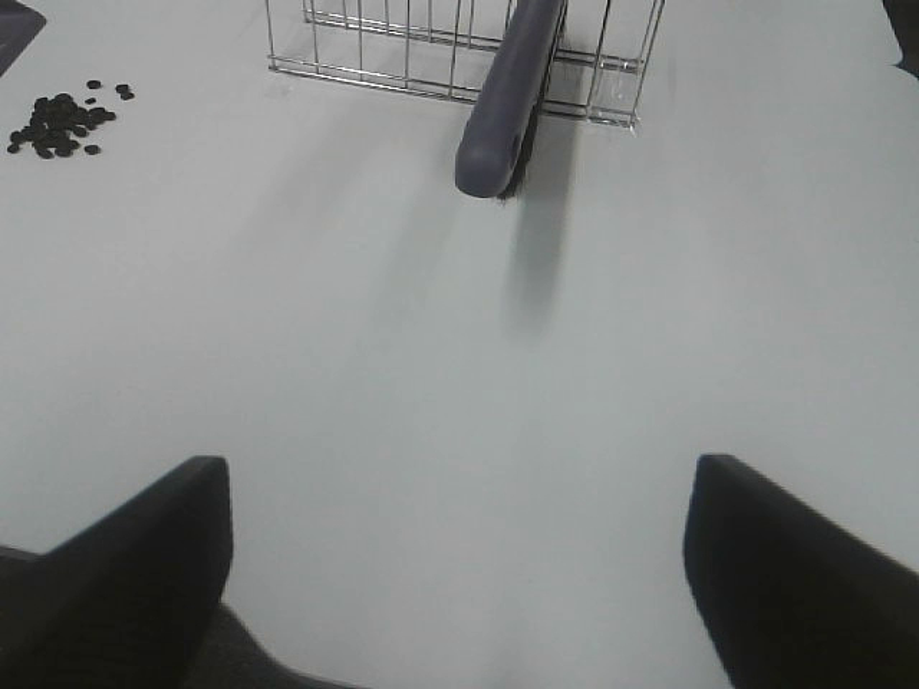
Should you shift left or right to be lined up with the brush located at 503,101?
Right.
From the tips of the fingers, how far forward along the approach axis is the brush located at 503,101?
Approximately 27.7 cm.
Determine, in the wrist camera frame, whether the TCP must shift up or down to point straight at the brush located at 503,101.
Up.
